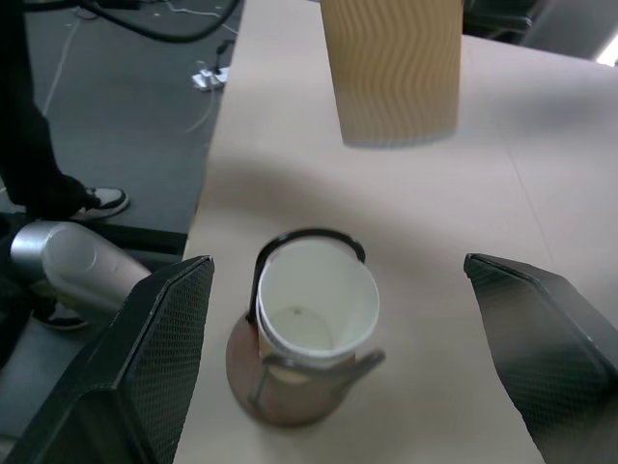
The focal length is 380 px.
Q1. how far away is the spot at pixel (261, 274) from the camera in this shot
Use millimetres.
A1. 230 millimetres

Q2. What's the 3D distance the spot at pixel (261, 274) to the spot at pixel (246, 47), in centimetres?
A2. 40.9 centimetres

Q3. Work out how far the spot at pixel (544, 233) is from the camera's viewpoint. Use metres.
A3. 0.430 metres

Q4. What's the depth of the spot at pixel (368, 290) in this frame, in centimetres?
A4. 22.1 centimetres

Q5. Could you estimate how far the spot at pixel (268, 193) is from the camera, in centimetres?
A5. 38.9 centimetres

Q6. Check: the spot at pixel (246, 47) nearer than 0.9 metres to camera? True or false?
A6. True

